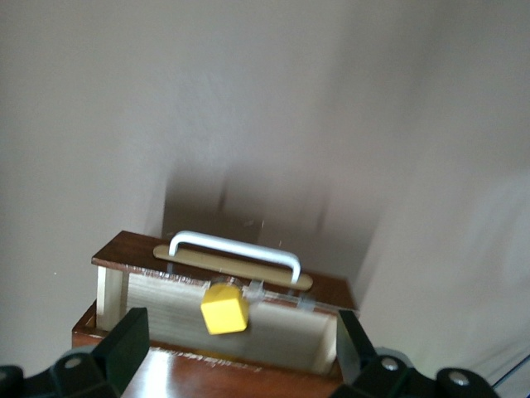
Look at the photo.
tool tip to the handle	244mm
end effector to the block axial	241mm
sideways alignment to the block	41mm to the left
